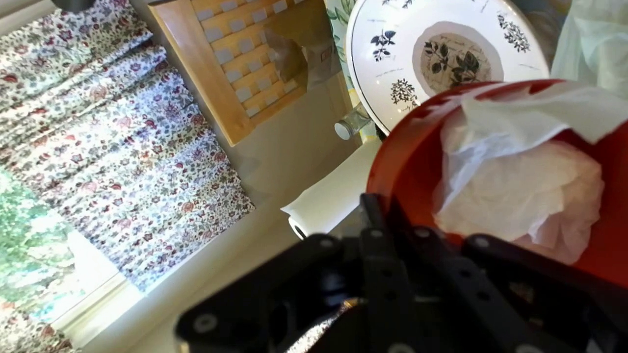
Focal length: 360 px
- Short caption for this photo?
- Gripper over a kitchen counter
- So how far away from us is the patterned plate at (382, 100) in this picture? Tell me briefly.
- 2.2 ft from the camera.
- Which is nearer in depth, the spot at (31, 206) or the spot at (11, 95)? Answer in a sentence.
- The spot at (11, 95) is nearer.
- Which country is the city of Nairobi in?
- Kenya
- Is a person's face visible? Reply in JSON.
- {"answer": "no"}
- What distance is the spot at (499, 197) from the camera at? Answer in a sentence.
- It's roughly 0.6 ft from the lens.
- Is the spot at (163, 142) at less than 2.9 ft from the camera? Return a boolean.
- False
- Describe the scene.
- A black gripper is next to a red container holding crumpled white material, with a white plate decorated with plants behind it. A paper roll, a small jar and a woven wooden panel are nearby. On the left, a gathered floral curtain hangs over a window with greenery outside.
